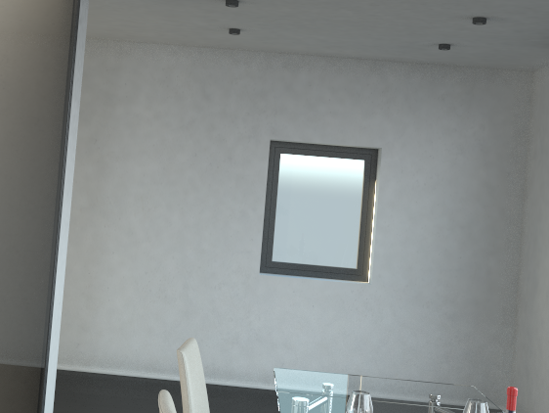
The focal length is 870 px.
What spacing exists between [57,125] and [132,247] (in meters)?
2.40

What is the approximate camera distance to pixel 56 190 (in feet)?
16.0

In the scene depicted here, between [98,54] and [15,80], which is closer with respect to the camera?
[15,80]

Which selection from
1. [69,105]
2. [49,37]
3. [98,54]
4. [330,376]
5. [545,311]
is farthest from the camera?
[98,54]

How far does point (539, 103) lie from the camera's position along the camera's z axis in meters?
6.86

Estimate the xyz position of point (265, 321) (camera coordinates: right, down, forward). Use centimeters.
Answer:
(-8, 92, 705)

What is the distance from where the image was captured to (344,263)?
728cm

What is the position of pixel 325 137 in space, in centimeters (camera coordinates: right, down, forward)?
(41, -56, 704)

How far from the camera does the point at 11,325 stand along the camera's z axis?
13.6 ft

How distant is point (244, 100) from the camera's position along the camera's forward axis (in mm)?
7017

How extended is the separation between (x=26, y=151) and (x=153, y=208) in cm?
289

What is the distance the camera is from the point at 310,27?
5875 mm

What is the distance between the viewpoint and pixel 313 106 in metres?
7.04

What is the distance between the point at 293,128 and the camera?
23.1 feet

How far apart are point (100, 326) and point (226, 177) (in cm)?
158

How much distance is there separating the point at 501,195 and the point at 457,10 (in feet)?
7.87

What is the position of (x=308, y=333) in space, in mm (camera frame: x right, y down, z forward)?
(265, 1012, 7064)

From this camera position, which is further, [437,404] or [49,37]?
[49,37]

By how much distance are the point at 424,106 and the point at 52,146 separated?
3.44 metres

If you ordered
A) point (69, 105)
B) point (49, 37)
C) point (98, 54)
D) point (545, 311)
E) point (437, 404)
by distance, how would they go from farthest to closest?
point (98, 54) > point (545, 311) > point (69, 105) > point (49, 37) > point (437, 404)

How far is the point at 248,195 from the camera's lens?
703cm

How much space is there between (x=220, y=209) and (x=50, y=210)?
94.4 inches

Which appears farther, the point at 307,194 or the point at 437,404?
the point at 307,194
